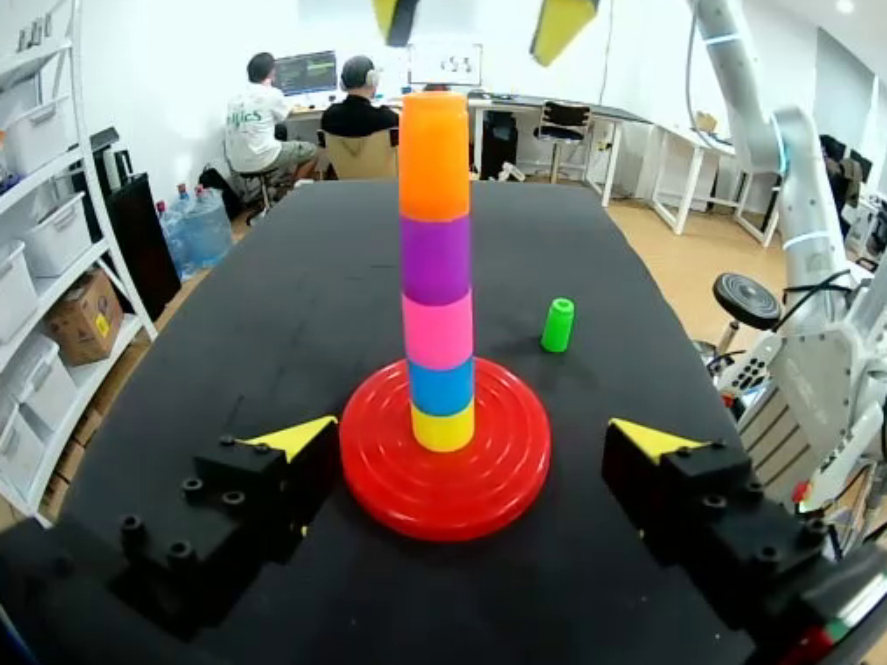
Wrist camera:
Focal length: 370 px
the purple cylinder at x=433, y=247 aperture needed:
0.03 m
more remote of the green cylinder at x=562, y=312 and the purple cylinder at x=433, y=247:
the green cylinder
